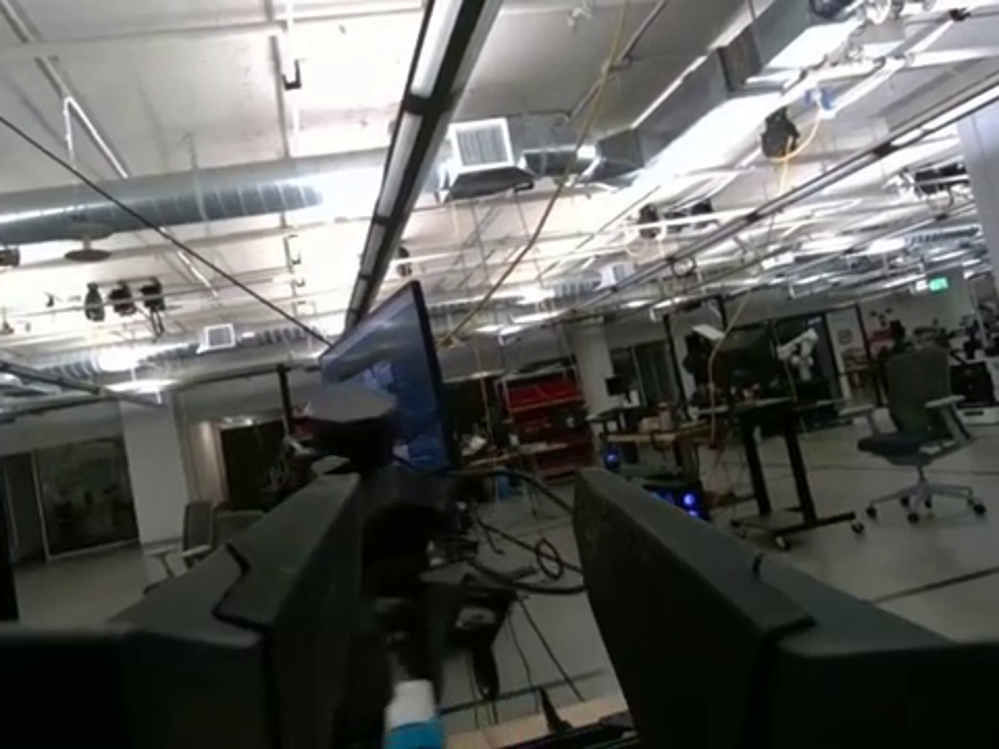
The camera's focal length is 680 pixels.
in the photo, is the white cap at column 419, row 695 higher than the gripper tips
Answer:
no
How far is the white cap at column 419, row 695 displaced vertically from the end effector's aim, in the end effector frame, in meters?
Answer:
down 0.251 m
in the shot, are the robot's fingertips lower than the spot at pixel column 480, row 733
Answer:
no
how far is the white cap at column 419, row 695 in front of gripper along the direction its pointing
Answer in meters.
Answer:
0.202 m
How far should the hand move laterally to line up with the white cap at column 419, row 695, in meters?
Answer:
left 0.004 m
